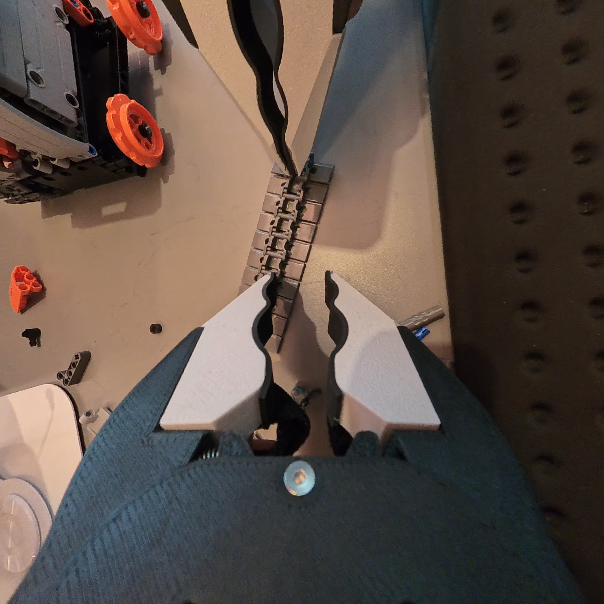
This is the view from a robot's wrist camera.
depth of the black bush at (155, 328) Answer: Depth: 7.3 in.
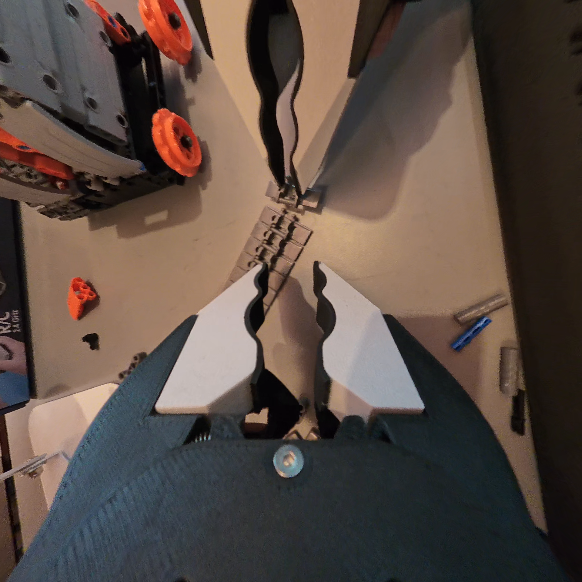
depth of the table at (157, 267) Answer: Depth: 8.1 in.
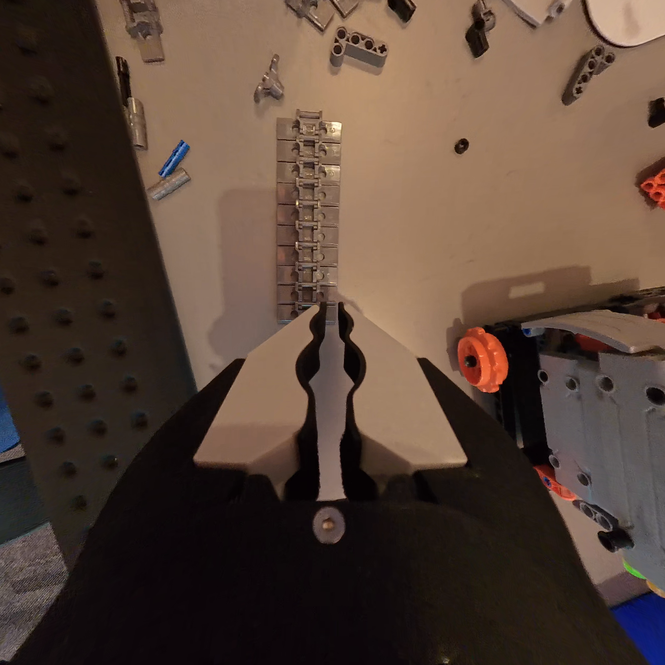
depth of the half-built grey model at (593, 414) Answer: Depth: 4.9 in.
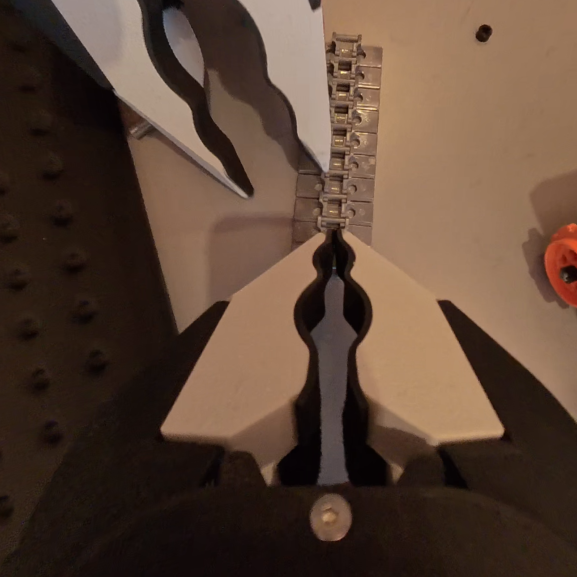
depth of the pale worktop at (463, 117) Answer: Depth: 6.7 in.
